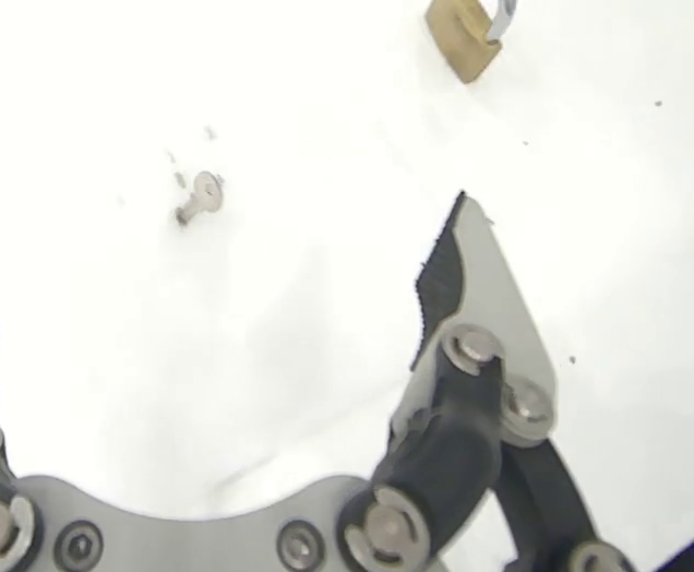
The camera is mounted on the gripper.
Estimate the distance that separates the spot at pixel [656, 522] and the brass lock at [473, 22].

231 mm

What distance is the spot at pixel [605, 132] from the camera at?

285 mm

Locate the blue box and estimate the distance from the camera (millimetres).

I can't see the blue box here.

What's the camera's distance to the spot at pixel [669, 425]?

275 mm

